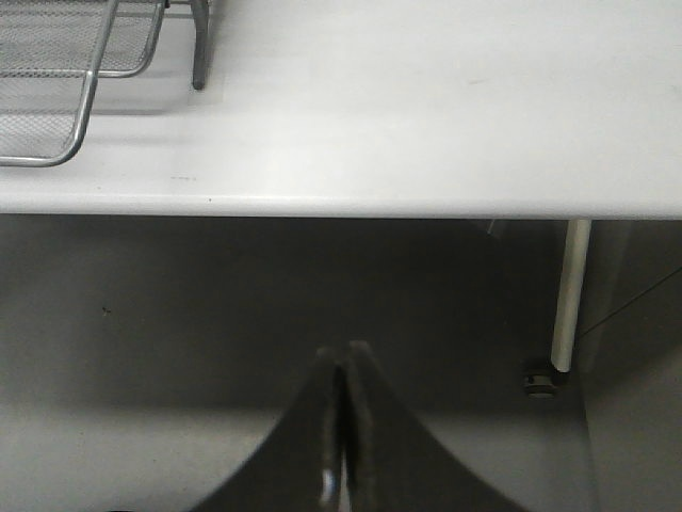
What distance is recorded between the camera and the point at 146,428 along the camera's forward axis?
1.040 meters

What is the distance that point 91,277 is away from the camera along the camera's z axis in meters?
1.161

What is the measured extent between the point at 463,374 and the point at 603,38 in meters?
0.724

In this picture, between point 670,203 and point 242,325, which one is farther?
point 242,325

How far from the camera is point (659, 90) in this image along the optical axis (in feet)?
1.500

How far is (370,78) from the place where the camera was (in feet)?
1.534

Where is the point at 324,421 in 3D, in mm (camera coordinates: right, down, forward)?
(-2, 27, 81)

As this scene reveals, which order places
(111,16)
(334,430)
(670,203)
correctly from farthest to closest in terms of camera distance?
(670,203), (111,16), (334,430)

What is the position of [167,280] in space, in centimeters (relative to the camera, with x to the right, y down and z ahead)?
(-37.1, 7.9, 114.9)

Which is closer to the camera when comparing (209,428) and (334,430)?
(334,430)

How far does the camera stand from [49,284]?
115.3cm

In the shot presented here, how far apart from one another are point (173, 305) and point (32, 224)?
0.343 m

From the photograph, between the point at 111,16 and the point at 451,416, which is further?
the point at 451,416

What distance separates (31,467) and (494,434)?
0.895 metres

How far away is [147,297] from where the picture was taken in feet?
3.727

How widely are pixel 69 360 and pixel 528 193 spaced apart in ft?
3.324

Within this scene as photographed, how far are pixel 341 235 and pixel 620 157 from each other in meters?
0.721

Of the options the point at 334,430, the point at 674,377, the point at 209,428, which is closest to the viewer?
the point at 334,430

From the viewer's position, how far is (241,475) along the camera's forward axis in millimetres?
68

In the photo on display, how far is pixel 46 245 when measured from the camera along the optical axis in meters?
1.183

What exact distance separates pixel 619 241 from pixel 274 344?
2.172 feet

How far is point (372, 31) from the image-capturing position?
491 millimetres

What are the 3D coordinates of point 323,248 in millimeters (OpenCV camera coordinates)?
(-31, 9, 1128)
